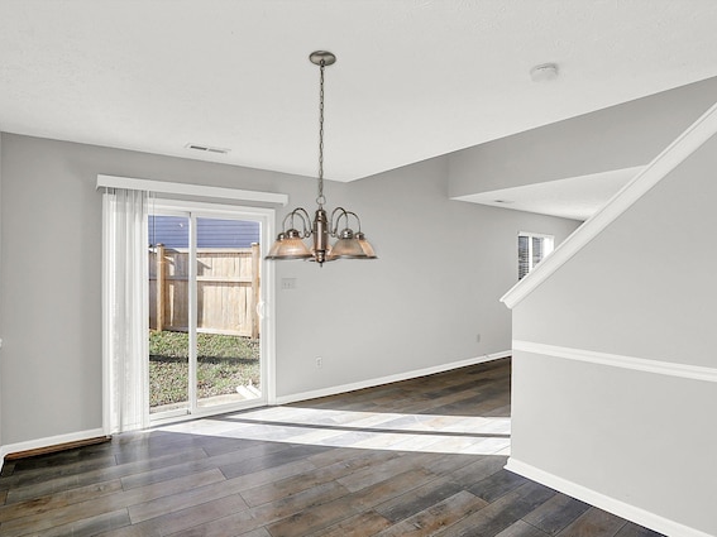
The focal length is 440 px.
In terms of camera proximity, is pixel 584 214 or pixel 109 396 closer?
pixel 109 396

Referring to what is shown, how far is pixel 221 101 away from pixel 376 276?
3104 millimetres

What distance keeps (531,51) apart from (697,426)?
2121 mm

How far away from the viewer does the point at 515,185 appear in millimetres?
5079

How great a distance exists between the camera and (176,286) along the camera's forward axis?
4245 millimetres

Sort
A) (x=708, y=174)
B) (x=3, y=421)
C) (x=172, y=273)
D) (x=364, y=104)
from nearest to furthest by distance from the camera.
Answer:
1. (x=708, y=174)
2. (x=364, y=104)
3. (x=3, y=421)
4. (x=172, y=273)

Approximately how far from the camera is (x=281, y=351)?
468 centimetres

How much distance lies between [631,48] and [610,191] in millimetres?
3392

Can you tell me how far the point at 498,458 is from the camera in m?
3.37

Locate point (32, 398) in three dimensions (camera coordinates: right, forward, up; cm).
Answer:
(-256, 346, -102)

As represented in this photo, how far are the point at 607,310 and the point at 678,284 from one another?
0.41 meters

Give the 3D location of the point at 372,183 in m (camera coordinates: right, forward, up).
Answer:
(0.17, 5.35, 1.03)

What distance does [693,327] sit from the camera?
2.31 metres

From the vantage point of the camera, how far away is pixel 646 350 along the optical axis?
8.17 feet

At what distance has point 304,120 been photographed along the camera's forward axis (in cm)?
310

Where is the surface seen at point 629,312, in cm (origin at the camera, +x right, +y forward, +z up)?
(159, 256, -26)

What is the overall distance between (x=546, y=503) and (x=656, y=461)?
0.69 meters

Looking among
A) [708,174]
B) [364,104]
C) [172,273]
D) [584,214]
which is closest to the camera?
[708,174]

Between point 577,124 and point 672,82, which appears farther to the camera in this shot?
point 577,124

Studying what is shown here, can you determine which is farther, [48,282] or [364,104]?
[48,282]

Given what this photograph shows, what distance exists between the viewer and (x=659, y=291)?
243 centimetres

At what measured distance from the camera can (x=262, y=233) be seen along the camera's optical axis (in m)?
4.64

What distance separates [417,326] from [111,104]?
14.0 feet
